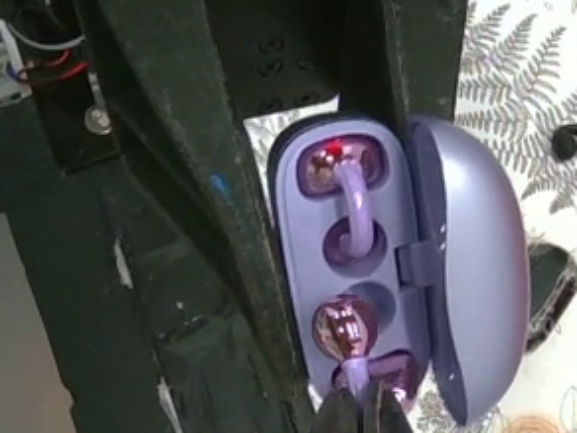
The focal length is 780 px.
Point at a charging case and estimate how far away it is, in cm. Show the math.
Location: (441, 275)
Endpoints: (285, 268), (526, 268)
Size in pixels = 526 − 285 = 241 px
True size ≈ 4.7 cm
Depth = focal length × true size ÷ size in pixels = 780 × 4.7 ÷ 241 = 15.2 cm
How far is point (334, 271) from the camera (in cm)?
15.6
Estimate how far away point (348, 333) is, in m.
0.157
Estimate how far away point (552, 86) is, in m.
0.477
